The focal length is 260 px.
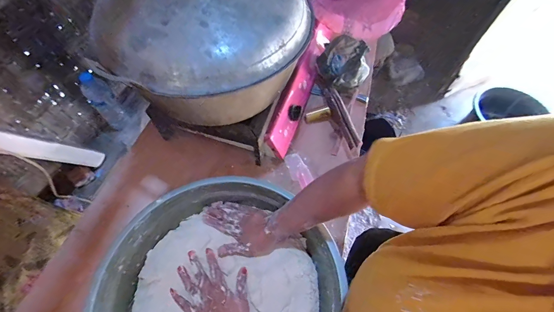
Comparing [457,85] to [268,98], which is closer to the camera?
[268,98]

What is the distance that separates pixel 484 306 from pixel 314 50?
34.11 inches

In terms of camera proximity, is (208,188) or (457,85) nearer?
(208,188)

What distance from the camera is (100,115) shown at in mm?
853

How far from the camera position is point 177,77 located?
45.6 centimetres

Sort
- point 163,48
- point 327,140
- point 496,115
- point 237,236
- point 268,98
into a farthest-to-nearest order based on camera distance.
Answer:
point 496,115, point 327,140, point 268,98, point 237,236, point 163,48

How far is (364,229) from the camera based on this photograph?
0.535 m

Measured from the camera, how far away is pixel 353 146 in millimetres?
751

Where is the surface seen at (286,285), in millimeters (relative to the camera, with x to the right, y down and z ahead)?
(18, 245, 498)

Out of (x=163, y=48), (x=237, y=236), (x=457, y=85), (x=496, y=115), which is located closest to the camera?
(x=163, y=48)

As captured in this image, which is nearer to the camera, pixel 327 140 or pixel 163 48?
pixel 163 48

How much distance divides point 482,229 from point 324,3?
3.081 ft

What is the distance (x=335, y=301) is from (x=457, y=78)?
80.56 inches

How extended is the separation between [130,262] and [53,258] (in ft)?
0.776

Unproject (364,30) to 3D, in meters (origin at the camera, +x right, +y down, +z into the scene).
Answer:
(0.303, -0.434, 0.914)

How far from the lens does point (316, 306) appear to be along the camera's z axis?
0.493 m

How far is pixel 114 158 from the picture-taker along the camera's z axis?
33.30 inches

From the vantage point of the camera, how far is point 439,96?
2121 millimetres

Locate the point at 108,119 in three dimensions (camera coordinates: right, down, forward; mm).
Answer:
(-556, -121, 871)

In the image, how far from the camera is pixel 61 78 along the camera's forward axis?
2.402 ft

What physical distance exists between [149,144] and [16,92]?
1.039 ft

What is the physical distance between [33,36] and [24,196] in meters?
0.379

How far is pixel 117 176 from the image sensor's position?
2.479ft
